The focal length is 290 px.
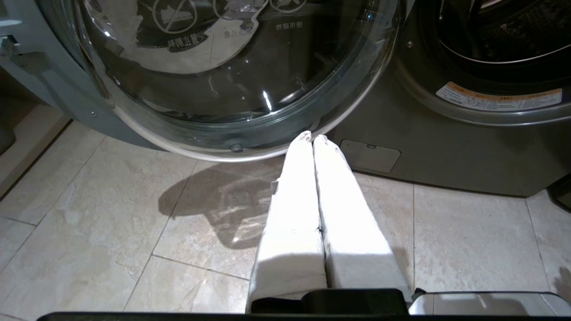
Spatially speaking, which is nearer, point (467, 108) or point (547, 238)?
point (467, 108)

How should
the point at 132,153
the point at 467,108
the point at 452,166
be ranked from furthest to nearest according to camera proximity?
the point at 132,153 → the point at 452,166 → the point at 467,108

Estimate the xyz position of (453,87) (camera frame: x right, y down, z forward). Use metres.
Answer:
(0.368, -0.166, 0.625)

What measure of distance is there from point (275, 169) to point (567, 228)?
33.36 inches

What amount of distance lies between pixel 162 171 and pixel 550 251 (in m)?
1.122

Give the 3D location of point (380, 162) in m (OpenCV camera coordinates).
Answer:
(0.274, -0.006, 0.825)

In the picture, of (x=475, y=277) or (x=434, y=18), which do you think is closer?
(x=434, y=18)

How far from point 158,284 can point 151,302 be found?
41 millimetres

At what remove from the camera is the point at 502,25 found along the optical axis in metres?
0.872

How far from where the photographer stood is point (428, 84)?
0.631 m

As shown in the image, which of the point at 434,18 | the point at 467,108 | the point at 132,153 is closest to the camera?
the point at 434,18

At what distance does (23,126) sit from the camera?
0.950m

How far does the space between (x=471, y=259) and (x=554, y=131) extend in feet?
1.183

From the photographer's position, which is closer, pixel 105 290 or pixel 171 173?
pixel 105 290

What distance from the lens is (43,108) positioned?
1.001 metres

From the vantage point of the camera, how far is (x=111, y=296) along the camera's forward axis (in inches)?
27.81

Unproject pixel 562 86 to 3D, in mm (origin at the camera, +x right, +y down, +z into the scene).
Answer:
(559, -156, 577)

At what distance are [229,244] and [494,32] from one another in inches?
39.22

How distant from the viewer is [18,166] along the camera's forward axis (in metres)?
0.877

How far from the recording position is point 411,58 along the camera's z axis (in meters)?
0.592

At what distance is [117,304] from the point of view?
2.288ft

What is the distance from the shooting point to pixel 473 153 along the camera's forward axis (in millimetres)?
727

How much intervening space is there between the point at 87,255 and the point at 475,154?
1033 mm
